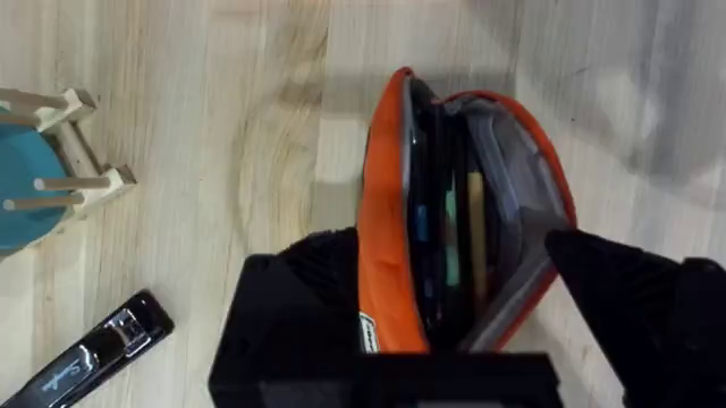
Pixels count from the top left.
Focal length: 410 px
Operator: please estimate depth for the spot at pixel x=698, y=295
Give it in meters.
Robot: 0.12
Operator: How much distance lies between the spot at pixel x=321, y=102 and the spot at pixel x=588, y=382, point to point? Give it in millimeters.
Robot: 285
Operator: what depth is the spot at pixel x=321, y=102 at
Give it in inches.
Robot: 12
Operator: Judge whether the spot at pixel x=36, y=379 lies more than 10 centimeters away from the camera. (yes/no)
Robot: Yes
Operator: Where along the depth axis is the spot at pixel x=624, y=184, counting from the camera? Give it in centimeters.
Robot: 29
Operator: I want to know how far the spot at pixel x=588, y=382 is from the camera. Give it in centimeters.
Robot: 30
